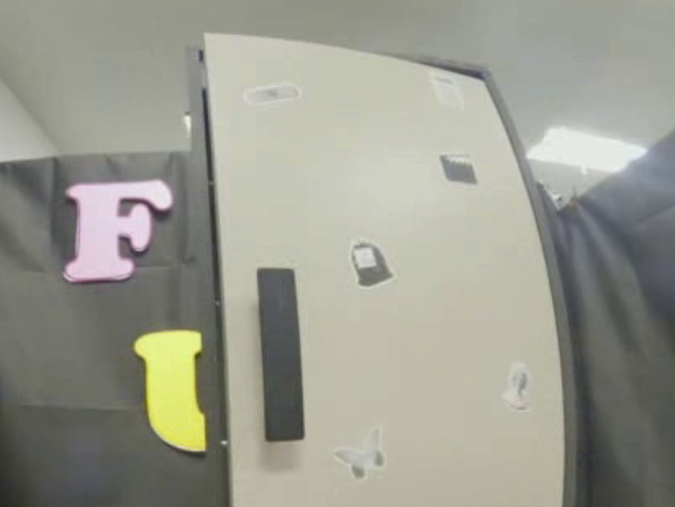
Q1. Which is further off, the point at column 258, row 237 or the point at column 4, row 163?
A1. the point at column 4, row 163

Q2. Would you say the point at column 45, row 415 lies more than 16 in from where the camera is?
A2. no

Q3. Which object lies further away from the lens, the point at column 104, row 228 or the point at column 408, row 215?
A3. the point at column 104, row 228

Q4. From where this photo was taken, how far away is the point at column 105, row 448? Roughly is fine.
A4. 9 in

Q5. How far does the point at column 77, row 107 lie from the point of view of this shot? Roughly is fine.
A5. 30 in

